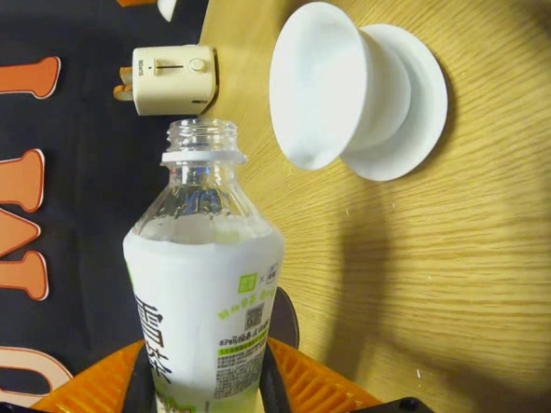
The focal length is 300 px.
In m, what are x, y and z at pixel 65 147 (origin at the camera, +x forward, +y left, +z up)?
(0.520, 0.446, 0.155)

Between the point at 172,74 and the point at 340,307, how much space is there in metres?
0.487

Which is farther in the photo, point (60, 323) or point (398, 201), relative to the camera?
point (60, 323)

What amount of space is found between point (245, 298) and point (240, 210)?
3.2cm

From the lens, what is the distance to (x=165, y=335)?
8.5cm

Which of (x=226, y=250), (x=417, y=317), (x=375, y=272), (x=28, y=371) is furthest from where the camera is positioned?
(x=28, y=371)

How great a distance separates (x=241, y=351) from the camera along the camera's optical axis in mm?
92

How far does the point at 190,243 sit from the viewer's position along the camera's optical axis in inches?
3.20

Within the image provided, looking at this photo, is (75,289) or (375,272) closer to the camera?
(375,272)

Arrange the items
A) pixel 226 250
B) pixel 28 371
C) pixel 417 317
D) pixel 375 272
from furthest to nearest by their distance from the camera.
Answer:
pixel 28 371 > pixel 375 272 > pixel 417 317 > pixel 226 250

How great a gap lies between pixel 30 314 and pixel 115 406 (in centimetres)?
59.8

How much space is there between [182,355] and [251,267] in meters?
0.043

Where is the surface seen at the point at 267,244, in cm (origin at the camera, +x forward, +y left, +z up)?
(9.0, 0.2, -1.3)

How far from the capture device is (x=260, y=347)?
10.2 cm

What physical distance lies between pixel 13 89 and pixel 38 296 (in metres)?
0.578

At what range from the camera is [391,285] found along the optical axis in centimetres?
14.5

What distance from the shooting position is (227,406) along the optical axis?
94 millimetres

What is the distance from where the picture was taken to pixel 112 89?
56.0 cm

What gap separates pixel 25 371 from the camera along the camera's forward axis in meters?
0.387

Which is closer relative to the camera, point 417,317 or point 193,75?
point 417,317

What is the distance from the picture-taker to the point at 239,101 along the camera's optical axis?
380 mm

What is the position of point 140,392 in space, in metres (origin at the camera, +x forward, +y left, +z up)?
(0.080, 0.044, -0.077)
